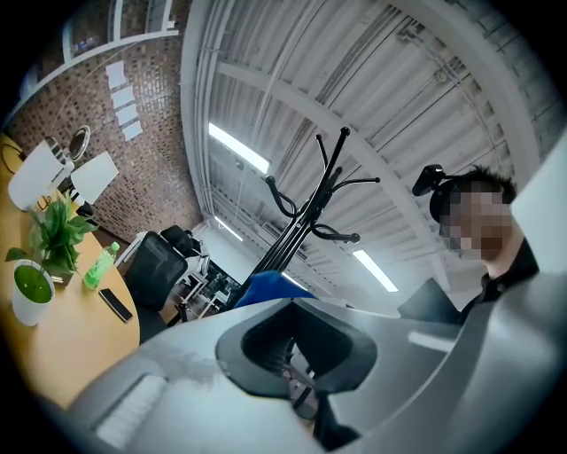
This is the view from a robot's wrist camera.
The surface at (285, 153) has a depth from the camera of 1.965 metres.
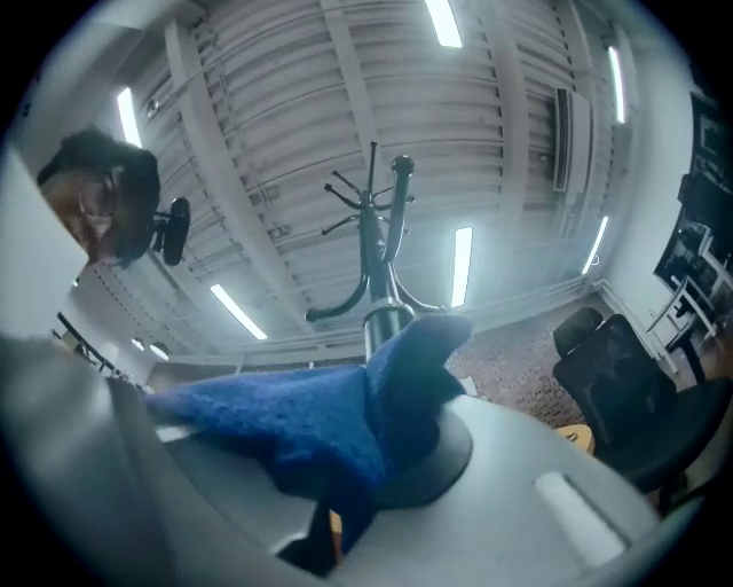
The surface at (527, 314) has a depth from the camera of 2.737 metres.
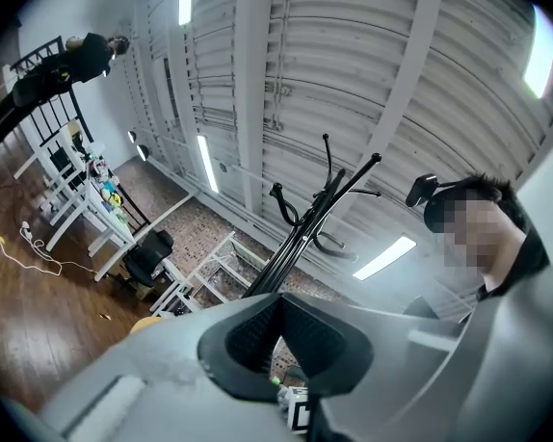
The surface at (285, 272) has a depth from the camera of 0.283 metres.
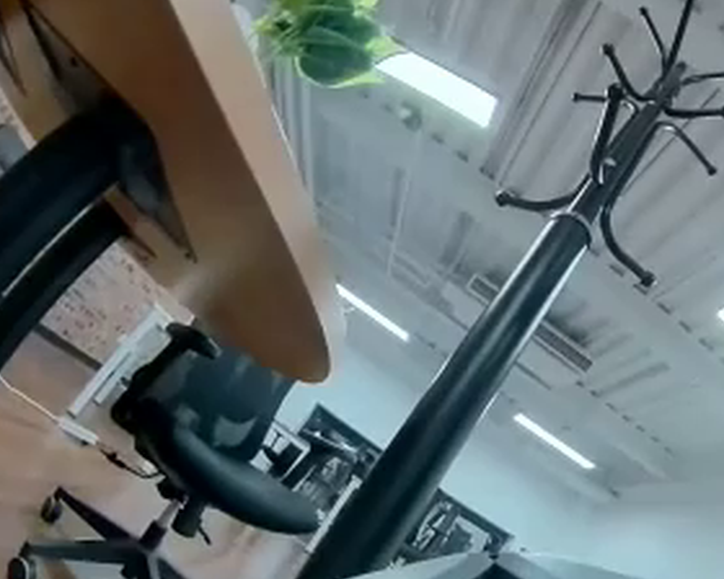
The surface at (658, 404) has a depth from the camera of 3.181 metres.
